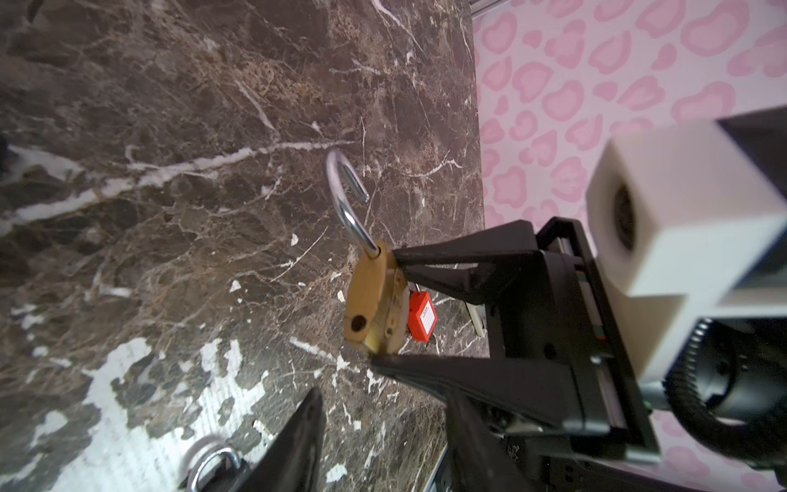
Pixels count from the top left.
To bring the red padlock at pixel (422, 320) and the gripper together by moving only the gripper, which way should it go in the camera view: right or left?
right
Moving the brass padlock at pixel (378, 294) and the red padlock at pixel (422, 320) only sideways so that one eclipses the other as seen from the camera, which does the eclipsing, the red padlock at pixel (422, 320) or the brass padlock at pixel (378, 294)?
the brass padlock
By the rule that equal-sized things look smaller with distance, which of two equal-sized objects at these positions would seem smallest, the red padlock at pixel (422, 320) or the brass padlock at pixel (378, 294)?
the red padlock
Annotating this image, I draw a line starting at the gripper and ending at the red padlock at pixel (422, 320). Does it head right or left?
right
